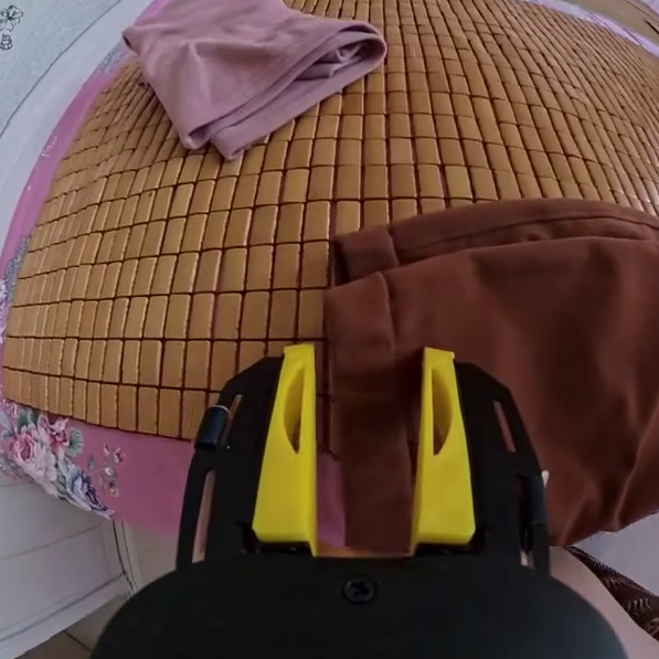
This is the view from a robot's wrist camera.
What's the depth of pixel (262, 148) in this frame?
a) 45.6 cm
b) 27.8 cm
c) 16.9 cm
b) 27.8 cm
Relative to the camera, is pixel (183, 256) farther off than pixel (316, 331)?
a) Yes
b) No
a) Yes
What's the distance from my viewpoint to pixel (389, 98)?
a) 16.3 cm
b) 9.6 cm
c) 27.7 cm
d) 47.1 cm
c) 27.7 cm
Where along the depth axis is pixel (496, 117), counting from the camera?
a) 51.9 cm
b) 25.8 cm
b) 25.8 cm
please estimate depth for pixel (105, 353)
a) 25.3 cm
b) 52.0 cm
a) 25.3 cm
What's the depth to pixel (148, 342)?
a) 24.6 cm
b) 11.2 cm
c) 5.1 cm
a) 24.6 cm
